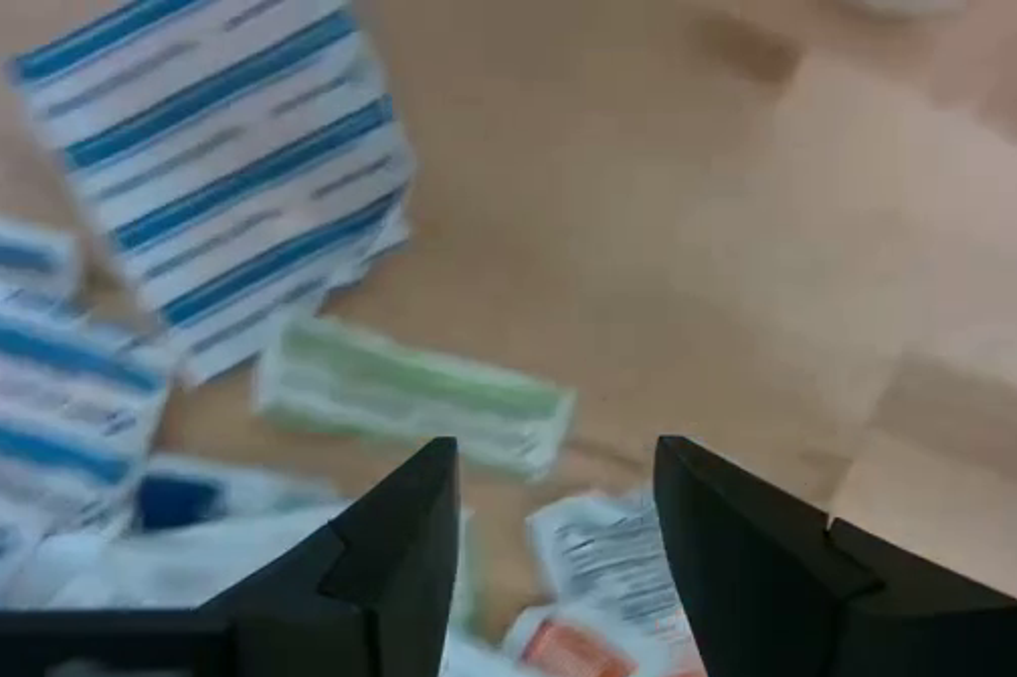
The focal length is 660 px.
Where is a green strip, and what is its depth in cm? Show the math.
Location: (417, 387)
Endpoints: (260, 360), (566, 428)
Apparent size = √((566 - 260)² + (428 - 360)²) = 313 px
Physical size ≈ 6.3 cm
Depth = focal length × physical size / apparent size = 660 × 6.3 / 313 = 13.3 cm
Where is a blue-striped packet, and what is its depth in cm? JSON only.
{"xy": [223, 164], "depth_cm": 12.4}
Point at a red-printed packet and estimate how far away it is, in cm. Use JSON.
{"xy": [573, 647], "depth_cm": 14.3}
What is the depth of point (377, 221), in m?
0.127
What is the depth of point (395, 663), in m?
0.067
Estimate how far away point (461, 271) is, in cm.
13.0
